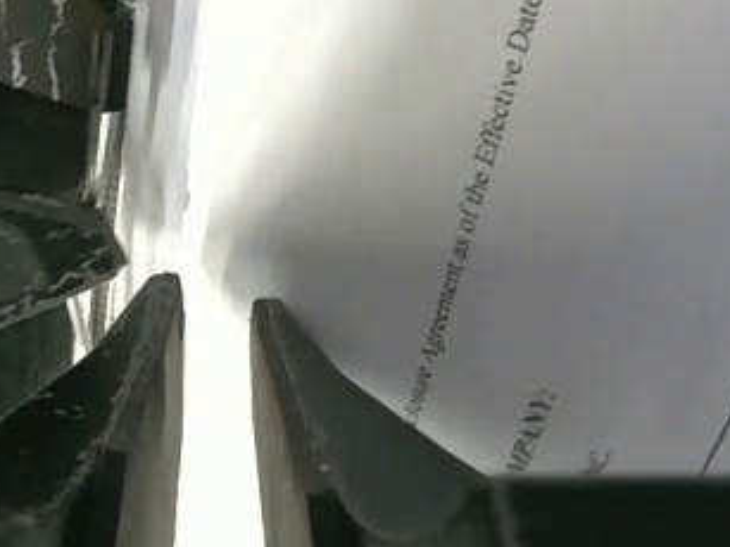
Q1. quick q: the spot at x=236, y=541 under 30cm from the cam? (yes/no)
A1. yes

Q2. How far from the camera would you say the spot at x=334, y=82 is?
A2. It's about 13.0cm away.

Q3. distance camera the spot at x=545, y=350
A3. Approximately 12.5cm.

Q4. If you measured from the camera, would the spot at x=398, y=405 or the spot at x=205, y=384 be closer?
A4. The spot at x=398, y=405 is closer.

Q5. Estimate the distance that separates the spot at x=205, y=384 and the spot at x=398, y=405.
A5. Just about 4.3cm.

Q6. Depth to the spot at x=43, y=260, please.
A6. About 14.4cm from the camera.

